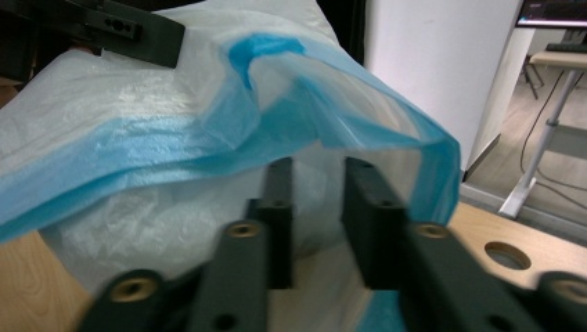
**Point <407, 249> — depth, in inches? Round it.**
Approximately 3 inches

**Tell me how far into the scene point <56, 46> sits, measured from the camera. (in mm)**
Approximately 148 millimetres

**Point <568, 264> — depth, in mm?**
Approximately 366 millimetres

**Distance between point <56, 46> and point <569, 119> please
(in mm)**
Approximately 3454 millimetres

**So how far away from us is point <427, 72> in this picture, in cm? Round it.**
Approximately 163 centimetres

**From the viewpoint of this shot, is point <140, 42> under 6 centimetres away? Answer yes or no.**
No

